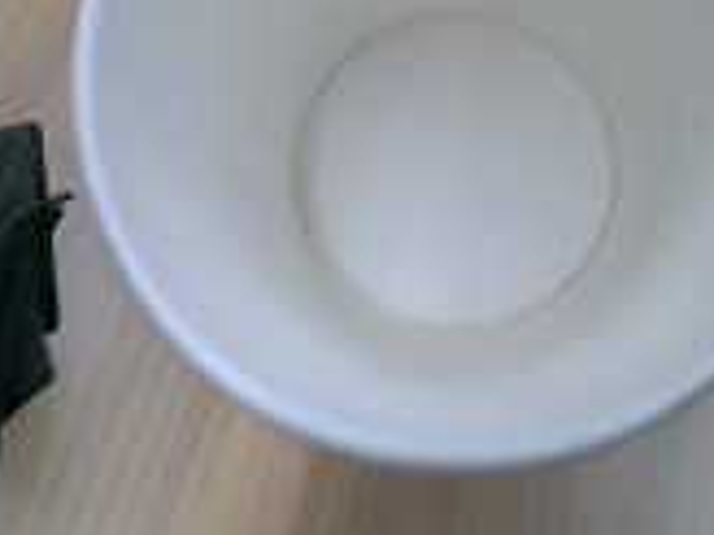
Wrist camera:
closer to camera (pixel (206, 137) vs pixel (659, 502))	Pixel (206, 137)
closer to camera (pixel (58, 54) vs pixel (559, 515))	Pixel (559, 515)
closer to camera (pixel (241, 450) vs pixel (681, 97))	Pixel (681, 97)
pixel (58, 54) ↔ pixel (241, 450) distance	13 cm
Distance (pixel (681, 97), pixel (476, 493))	15 cm
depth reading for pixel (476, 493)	24 cm
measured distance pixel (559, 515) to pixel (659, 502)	3 cm
